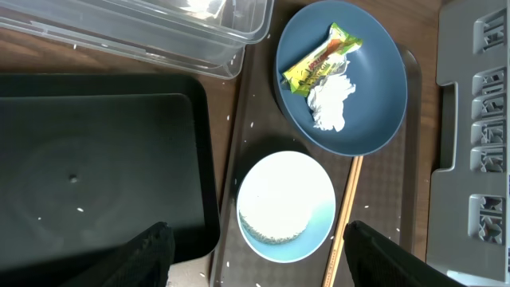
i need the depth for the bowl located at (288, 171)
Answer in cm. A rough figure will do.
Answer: 31 cm
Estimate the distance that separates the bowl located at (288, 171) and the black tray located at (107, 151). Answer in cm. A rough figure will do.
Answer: 20 cm
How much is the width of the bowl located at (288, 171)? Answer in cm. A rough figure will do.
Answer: 12 cm
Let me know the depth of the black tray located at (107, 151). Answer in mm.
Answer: 269 mm
